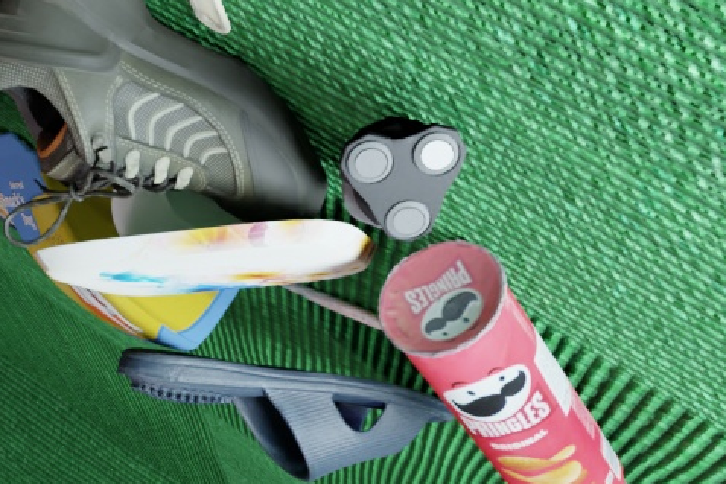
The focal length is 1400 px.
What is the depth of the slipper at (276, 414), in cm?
104.2
